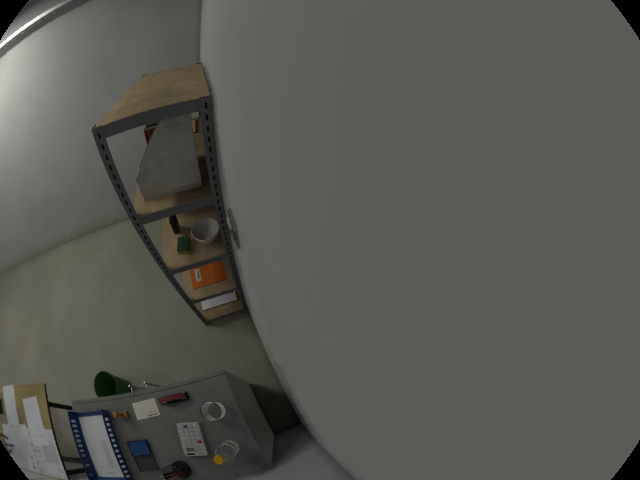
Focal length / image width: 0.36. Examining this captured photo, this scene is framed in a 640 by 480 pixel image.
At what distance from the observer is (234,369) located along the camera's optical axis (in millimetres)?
1410

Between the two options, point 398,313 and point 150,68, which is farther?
point 150,68

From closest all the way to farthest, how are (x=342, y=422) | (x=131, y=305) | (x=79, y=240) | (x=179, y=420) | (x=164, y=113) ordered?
1. (x=342, y=422)
2. (x=164, y=113)
3. (x=179, y=420)
4. (x=131, y=305)
5. (x=79, y=240)

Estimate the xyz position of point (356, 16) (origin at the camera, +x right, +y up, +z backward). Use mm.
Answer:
(12, 76, -50)

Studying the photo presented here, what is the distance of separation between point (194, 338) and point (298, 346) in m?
1.659

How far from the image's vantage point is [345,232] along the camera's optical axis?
0.100 metres

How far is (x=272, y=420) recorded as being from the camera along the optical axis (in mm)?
1223

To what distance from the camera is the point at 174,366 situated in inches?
51.08

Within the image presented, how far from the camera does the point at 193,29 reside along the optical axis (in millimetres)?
1045

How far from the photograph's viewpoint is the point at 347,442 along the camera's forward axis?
0.228 metres

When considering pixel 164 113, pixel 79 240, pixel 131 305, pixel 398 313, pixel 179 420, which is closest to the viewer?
pixel 398 313

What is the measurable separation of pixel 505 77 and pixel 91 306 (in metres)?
2.664

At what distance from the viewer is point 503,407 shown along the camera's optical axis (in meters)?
0.039

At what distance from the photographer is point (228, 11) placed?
0.197 m

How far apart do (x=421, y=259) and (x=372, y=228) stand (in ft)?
0.077

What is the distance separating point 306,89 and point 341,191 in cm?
5.4

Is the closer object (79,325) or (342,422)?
(342,422)

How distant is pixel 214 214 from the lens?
1202mm

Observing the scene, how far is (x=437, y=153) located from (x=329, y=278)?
0.309 feet

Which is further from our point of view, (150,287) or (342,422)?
(150,287)

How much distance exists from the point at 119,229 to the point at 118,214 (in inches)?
6.86

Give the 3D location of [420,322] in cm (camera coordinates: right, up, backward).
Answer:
(3.5, -2.9, -7.0)

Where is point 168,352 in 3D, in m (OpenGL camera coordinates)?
(-1.184, -0.879, -1.350)
